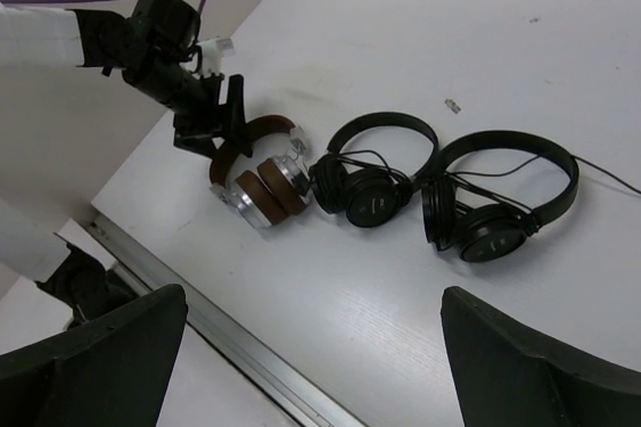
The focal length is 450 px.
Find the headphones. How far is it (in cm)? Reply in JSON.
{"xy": [490, 231], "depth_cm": 40.9}
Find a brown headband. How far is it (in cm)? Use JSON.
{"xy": [266, 125], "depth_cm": 69.2}
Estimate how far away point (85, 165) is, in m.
0.80
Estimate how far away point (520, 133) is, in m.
0.49
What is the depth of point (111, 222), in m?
0.78
